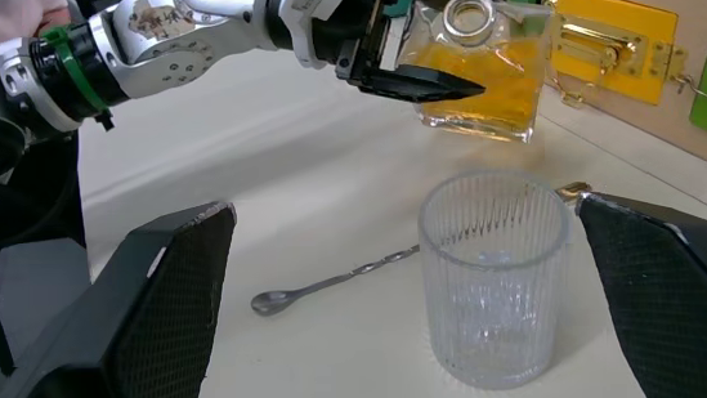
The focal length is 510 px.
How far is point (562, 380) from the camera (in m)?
0.258
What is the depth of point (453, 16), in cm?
30.7
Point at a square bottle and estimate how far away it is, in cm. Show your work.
Position in the image: (480, 66)
Opposite edges: (399, 48), (543, 76)
Size in pixels = √((543 - 399)² + (76 - 48)²) = 147 px
True size ≈ 9.3 cm
Distance = focal length · true size / size in pixels = 510 · 9.3 / 147 = 32.3 cm
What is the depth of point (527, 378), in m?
0.257
